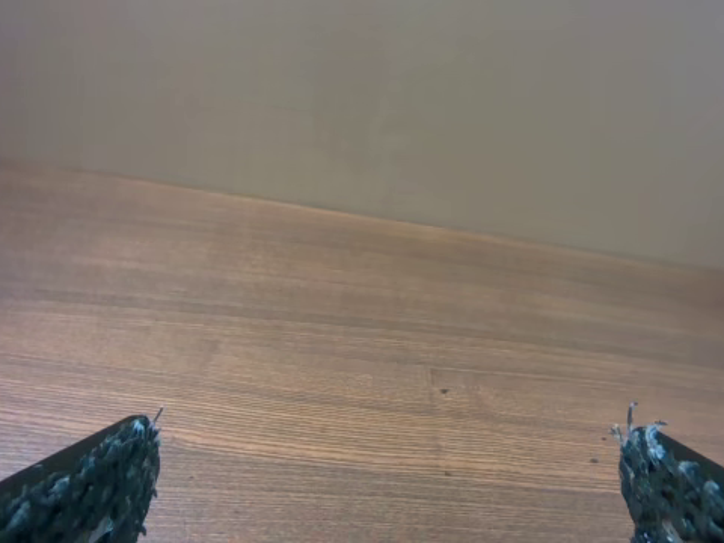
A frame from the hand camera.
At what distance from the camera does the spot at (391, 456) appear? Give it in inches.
12.0 in
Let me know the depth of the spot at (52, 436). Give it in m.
0.287 m
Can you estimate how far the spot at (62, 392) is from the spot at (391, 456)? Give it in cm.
20.8 cm
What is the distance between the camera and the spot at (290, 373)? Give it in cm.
35.8 cm
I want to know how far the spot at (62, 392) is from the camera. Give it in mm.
315 mm
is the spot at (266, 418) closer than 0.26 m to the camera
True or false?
false
